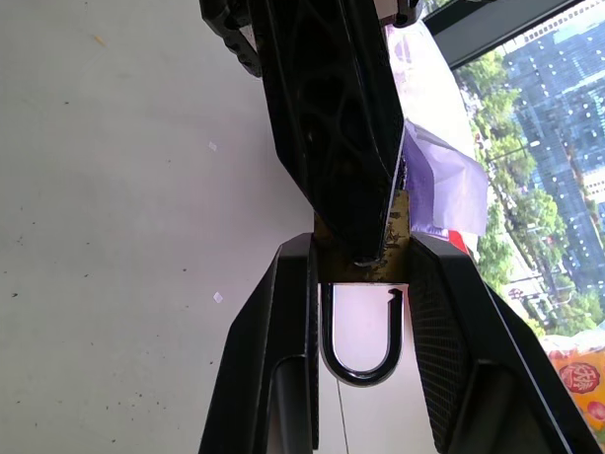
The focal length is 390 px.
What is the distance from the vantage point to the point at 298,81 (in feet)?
0.249

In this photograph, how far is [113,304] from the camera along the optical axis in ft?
0.546

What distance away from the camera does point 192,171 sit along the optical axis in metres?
0.226

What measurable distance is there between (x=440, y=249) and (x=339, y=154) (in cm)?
2.9

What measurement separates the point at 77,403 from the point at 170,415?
0.138 ft

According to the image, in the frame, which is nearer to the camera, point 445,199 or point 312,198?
point 312,198

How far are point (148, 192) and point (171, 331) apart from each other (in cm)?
7.1

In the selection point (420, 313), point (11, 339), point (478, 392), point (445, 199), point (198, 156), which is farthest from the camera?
point (445, 199)

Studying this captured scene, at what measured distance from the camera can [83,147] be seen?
0.175 meters

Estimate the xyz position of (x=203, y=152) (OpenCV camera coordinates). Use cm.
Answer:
(-6.1, -4.6, 23.7)

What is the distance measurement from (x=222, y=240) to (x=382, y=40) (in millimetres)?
174

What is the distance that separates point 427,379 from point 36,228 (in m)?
0.152

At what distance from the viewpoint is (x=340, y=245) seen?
0.088 metres

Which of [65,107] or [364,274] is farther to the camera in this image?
[65,107]

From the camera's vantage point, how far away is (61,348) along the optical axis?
145 millimetres

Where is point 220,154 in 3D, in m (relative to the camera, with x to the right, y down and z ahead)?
(-0.053, -0.047, 0.248)

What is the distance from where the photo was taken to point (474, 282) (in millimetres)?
70

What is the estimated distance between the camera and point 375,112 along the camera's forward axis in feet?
0.248

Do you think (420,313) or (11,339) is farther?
(11,339)

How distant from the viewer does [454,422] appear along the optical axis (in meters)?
0.065

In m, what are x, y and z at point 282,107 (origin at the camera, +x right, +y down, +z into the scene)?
(-0.004, -0.024, 0.078)

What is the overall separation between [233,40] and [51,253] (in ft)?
0.364

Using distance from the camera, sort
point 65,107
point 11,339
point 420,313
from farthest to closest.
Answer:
point 65,107 > point 11,339 > point 420,313
